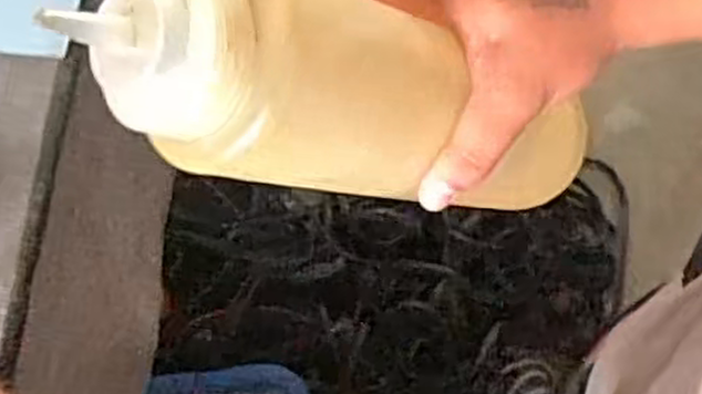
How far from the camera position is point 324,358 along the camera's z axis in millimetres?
1202

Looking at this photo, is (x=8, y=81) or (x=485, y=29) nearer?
(x=485, y=29)

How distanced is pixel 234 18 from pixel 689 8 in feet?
0.66

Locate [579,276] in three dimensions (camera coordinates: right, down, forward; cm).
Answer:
(36.0, 12.5, 135.7)

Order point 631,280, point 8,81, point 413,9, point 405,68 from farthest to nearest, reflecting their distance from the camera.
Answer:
point 631,280
point 8,81
point 413,9
point 405,68

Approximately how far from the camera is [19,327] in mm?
470

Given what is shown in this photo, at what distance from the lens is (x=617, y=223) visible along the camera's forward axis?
54.75 inches

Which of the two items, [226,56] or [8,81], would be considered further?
[8,81]

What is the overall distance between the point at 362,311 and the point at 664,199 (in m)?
0.55

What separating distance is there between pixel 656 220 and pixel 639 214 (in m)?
0.03

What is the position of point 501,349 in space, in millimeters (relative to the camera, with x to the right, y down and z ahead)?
(221, 223, 1276)

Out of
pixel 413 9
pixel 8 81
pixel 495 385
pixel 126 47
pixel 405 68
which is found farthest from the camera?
pixel 495 385

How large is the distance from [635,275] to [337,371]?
0.52m

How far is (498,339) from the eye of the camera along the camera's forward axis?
4.218 feet

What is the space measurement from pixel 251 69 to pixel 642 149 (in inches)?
48.47

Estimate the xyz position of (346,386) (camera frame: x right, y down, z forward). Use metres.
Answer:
(-0.006, 0.257, 1.193)

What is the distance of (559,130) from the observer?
0.44 metres

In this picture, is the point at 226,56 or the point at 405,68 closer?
the point at 226,56

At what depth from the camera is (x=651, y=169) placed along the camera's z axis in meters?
1.41

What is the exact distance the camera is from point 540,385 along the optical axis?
4.099 feet

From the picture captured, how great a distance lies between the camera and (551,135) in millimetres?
439

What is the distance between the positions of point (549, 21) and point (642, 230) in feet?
3.69

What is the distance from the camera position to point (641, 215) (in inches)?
55.28
